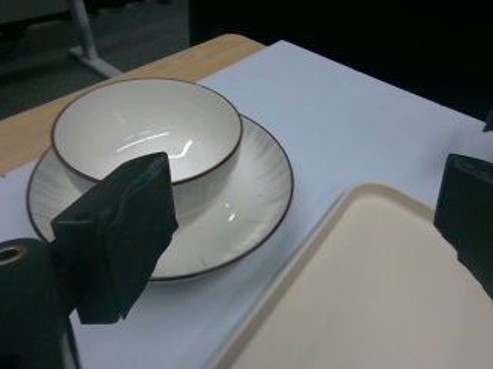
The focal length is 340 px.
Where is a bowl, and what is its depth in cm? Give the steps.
Location: (140, 117)
Opposite edges: (71, 103), (234, 169)
Size in the image = √((234 − 71)² + (169 − 103)²) = 176 px
Physical size ≈ 11.8 cm
Distance from the camera = focal length × physical size / size in the image = 340 × 11.8 / 176 = 22.8 cm
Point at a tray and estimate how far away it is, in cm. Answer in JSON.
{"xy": [375, 303], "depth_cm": 22.7}
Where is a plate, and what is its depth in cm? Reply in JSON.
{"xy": [221, 234], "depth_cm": 24.2}
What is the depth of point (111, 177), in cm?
8.1
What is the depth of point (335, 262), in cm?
24.5
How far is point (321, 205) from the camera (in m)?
0.286
